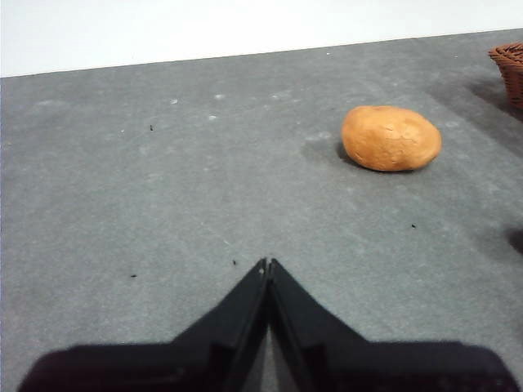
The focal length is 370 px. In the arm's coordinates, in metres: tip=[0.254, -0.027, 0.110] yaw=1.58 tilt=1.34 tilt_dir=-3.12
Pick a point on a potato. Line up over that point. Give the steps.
Potato: at (391, 138)
Going straight down, the gripper lands: below the picture
Offset right in the picture ≈ 0.109 m
Offset up in the picture ≈ 0.215 m
Picture right, in the arm's axes = (cos(yaw), sin(yaw)) = (cos(1.58), sin(1.58)) = (-0.009, 1.000)
Picture up, in the arm's axes = (-sin(yaw), cos(yaw)) = (-1.000, -0.009)
Move = offset right × picture right + offset up × picture up = 0.109 × (-0.009, 1.000) + 0.215 × (-1.000, -0.009) = (-0.216, 0.107) m
New position = tip + move = (0.254, -0.027) + (-0.216, 0.107) = (0.038, 0.080) m
Length of the move = √((-0.216)² + 0.107²) = 0.241 m
Lined up before moving (within 0.02 m)? 0.241 ≥ 0.02, so no
